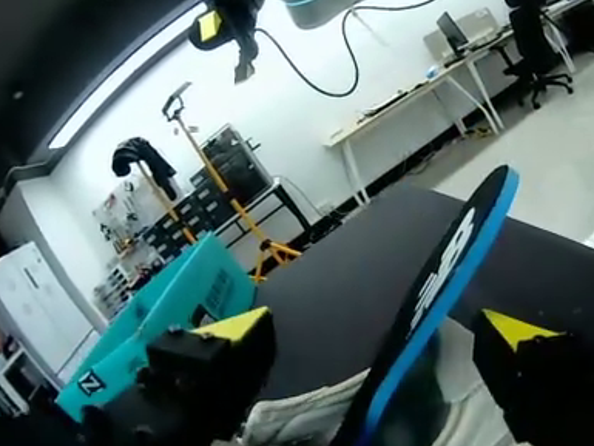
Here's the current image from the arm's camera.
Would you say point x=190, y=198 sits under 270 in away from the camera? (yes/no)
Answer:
Yes.
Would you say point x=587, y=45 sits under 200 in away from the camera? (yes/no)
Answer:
Yes.
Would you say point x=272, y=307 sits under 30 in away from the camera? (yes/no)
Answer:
Yes.
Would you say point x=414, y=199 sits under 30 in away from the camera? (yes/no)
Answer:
Yes.
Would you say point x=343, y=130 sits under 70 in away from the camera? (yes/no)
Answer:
No.
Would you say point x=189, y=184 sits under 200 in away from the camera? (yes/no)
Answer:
Yes.
